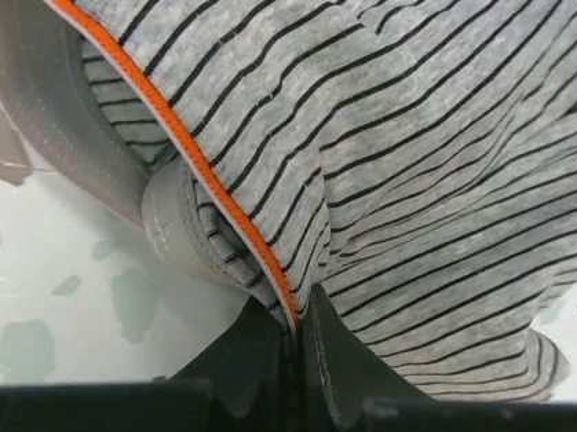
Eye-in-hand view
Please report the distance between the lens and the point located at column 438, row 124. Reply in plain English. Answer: Measured from the camera, the point located at column 438, row 124 is 0.142 m away.
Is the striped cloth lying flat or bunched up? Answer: Bunched up and creased
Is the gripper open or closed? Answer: The gripper looks closed, with its fingertips together at the fabric.
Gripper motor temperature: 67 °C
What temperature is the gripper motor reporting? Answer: The gripper motor is reporting 67 °C.
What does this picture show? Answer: A close-up of grey fabric with dark stripes and an orange edge, with black gripper fingers at the bottom and a pale surface with green patches underneath.
